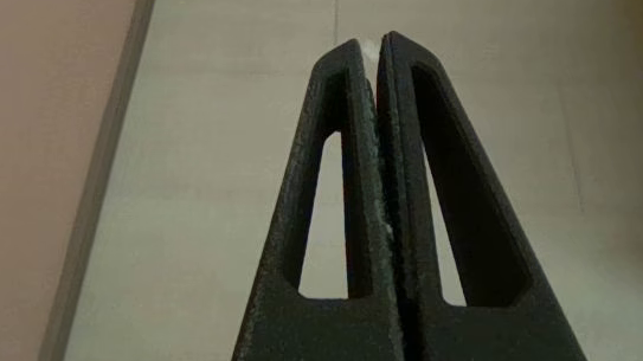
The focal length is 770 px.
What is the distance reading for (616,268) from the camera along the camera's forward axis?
84.3 centimetres

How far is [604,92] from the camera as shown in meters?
0.976

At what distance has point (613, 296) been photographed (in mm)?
826

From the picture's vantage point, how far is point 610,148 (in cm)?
92.9

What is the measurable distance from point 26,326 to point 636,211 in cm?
64.6

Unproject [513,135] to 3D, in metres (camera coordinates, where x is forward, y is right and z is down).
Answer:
(0.938, 0.228, -0.056)

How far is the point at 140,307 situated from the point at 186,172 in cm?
16.7

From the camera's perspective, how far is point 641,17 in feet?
3.455

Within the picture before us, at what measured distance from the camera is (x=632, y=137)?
3.079 feet

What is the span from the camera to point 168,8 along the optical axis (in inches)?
41.17

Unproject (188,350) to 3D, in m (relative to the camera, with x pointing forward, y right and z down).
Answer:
(0.788, -0.131, 0.166)

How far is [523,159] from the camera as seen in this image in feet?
3.011

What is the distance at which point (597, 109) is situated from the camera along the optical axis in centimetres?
96.1

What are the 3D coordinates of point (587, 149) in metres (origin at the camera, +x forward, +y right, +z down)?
(0.929, 0.314, -0.038)

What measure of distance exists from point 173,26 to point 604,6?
1.935ft

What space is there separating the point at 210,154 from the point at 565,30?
1.650ft
